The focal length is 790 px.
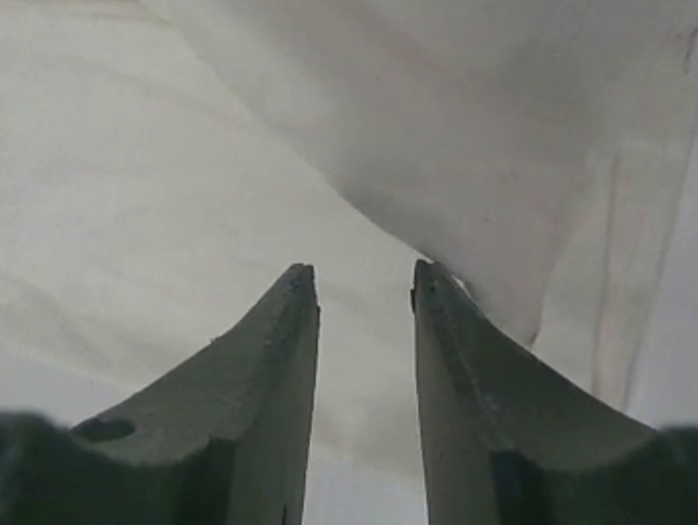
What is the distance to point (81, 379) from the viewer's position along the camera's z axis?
0.29 m

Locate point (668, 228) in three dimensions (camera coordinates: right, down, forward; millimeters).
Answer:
(72, -8, 171)

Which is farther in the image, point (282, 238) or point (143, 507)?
point (282, 238)

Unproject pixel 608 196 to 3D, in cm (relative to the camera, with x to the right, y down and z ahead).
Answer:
(5.8, -1.5, 17.2)

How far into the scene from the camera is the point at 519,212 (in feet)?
0.60

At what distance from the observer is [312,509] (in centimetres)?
28.6

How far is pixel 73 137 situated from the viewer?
0.23m

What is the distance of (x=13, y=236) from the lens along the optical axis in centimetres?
26.2

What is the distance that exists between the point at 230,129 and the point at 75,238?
0.260 ft

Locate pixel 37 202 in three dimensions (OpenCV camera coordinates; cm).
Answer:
(-10.0, -1.9, 24.9)

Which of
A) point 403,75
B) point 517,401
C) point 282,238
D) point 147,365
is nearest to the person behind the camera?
point 517,401

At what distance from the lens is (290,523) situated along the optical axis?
0.360 ft

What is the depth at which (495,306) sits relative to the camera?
196 millimetres

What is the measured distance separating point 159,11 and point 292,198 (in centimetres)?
5.9

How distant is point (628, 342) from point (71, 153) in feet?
0.55

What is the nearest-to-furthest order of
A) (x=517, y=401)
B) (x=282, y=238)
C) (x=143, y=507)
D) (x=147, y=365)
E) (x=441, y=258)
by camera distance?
(x=143, y=507) → (x=517, y=401) → (x=441, y=258) → (x=282, y=238) → (x=147, y=365)

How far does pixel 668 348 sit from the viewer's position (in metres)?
0.19

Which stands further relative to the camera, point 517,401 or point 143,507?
point 517,401

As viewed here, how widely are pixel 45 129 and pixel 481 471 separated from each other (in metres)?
0.20

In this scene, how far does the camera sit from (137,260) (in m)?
0.25

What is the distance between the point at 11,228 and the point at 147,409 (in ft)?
0.67

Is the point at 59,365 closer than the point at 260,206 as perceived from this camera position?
No
